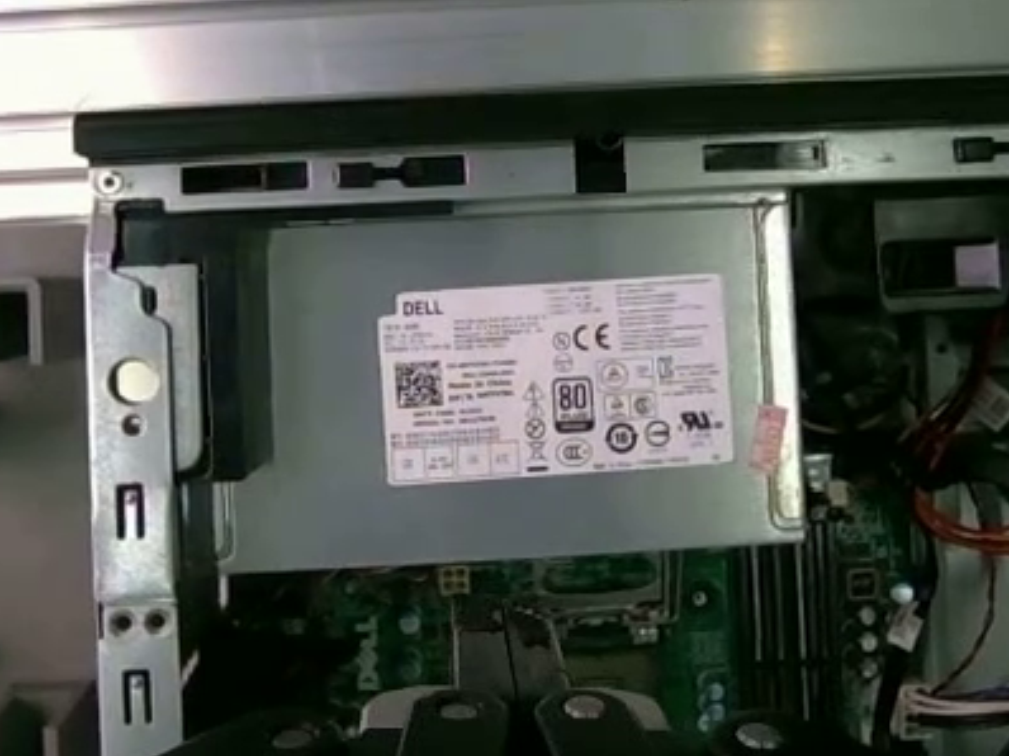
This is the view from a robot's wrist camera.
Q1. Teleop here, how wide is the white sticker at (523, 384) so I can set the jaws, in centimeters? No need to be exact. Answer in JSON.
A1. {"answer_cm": 4}

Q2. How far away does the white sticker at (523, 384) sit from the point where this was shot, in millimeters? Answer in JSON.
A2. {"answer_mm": 222}

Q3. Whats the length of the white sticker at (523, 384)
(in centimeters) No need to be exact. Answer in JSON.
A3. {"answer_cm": 8}

